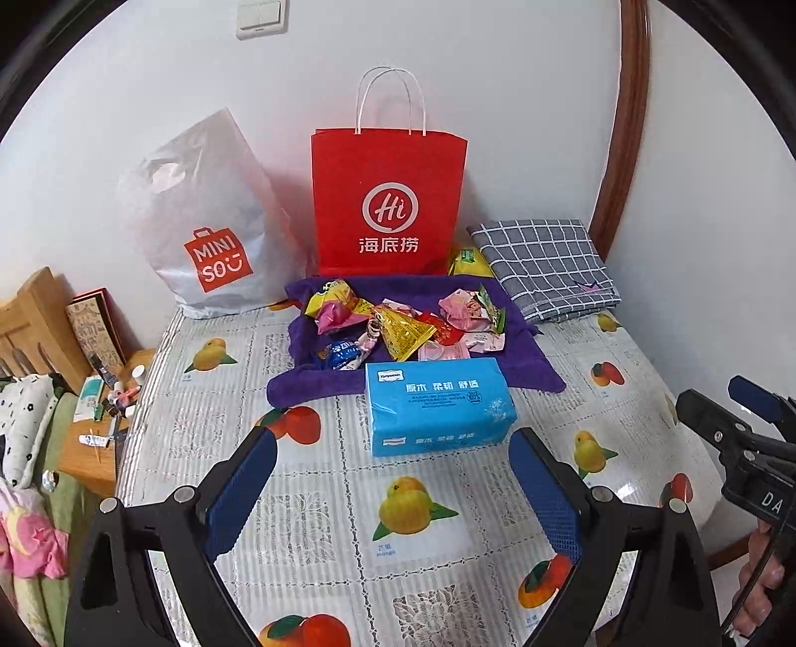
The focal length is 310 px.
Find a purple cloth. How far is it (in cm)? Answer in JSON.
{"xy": [523, 365], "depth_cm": 37.7}
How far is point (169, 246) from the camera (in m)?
0.351
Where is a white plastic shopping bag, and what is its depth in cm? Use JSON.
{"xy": [205, 216], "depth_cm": 32.9}
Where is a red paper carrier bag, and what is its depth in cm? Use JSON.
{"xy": [385, 187], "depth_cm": 40.2}
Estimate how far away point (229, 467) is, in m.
0.077
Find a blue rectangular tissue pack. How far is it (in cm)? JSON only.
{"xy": [446, 405], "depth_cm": 30.0}
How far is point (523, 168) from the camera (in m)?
0.533
